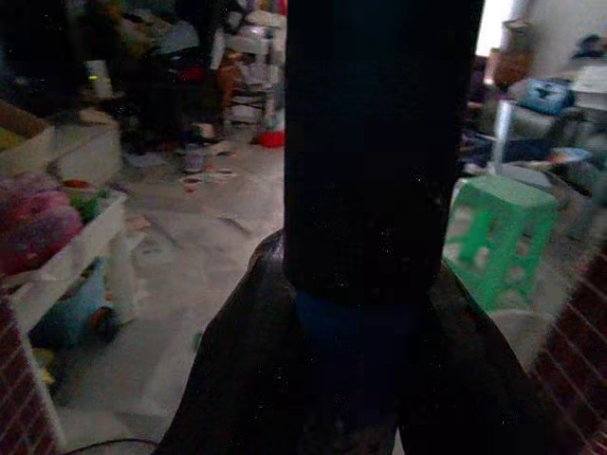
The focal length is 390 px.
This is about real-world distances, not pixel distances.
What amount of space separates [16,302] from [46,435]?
0.249m

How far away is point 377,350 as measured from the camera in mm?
64

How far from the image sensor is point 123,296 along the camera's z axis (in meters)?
1.084

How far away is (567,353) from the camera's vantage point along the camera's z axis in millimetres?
598

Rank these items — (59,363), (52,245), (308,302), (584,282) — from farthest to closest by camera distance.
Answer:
(59,363) → (52,245) → (584,282) → (308,302)

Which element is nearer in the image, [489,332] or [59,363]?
[489,332]

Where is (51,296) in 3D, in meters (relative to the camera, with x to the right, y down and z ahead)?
(-0.483, 0.139, 0.739)

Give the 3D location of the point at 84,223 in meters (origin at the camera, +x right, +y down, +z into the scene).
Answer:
(-0.506, -0.001, 0.890)

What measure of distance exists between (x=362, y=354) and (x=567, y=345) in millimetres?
690

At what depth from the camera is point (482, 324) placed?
0.214ft

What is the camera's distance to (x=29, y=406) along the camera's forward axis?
629 mm

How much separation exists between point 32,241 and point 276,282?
81.6cm

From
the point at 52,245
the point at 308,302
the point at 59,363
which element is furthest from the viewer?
the point at 59,363

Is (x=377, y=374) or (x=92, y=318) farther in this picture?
(x=92, y=318)

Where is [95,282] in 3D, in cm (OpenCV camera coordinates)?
(-58.5, 16.7, 108.1)

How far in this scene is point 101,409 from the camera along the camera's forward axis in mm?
883

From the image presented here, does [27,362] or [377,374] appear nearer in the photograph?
[377,374]

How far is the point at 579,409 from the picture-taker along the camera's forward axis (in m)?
0.567

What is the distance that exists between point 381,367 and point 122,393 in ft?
3.406

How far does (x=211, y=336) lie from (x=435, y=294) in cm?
3.8

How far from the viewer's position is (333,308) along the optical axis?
2.42 inches

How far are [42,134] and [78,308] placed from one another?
1.464 ft

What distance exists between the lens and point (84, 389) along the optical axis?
3.019ft
